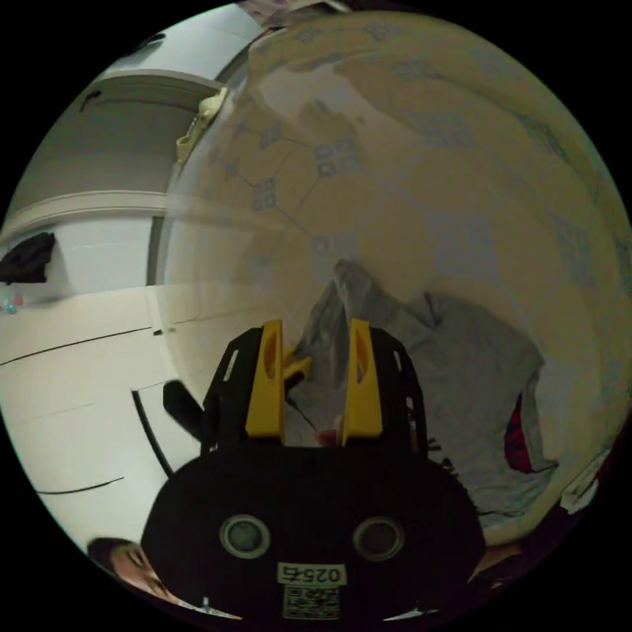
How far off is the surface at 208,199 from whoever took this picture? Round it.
approx. 18 inches
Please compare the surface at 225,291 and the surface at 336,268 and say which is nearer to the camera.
the surface at 336,268
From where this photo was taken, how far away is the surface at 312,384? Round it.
approx. 11 inches
